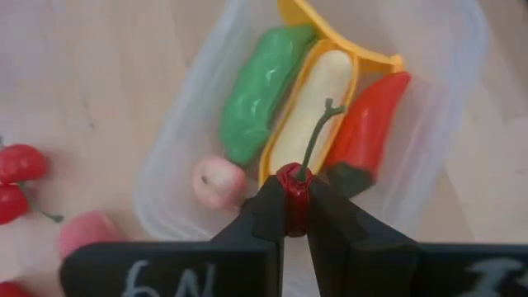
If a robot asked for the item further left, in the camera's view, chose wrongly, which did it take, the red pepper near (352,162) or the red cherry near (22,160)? the red pepper
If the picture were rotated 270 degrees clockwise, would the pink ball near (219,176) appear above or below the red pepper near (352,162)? below
